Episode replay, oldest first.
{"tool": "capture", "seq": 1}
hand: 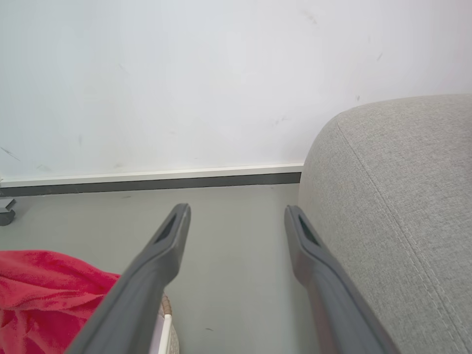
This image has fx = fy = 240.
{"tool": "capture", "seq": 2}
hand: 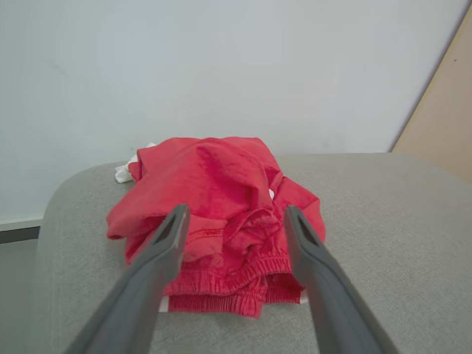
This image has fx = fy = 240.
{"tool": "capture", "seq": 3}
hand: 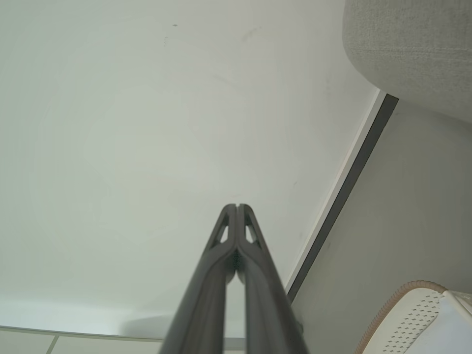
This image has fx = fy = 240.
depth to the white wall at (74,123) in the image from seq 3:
62.1 centimeters.
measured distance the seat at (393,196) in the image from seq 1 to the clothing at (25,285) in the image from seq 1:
37.7 centimeters.
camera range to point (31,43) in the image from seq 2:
44.5 centimeters.
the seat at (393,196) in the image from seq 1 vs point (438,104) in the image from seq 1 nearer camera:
The seat at (393,196) in the image from seq 1.
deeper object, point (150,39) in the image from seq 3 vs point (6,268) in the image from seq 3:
Point (6,268) in the image from seq 3.
